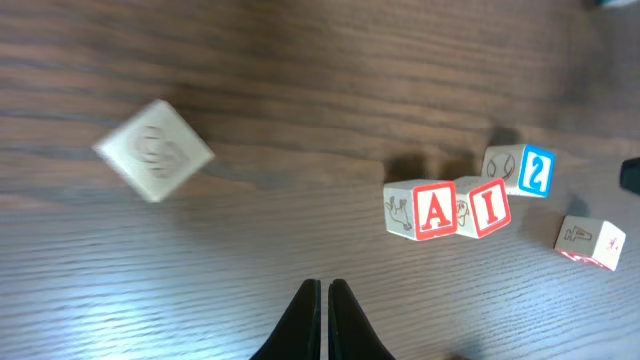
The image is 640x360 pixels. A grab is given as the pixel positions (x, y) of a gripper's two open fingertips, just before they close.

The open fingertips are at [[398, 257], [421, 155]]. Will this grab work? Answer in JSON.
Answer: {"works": true}

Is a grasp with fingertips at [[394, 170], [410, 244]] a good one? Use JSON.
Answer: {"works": true}

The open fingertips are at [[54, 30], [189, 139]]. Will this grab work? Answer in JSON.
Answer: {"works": false, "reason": "finger_hits_object"}

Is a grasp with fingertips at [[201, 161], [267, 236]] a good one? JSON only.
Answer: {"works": false, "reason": "finger_hits_object"}

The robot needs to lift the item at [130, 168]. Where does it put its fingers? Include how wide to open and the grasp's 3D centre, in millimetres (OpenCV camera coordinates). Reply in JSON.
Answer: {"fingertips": [[113, 191], [209, 118]], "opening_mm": 53, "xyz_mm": [-73, -12, 149]}

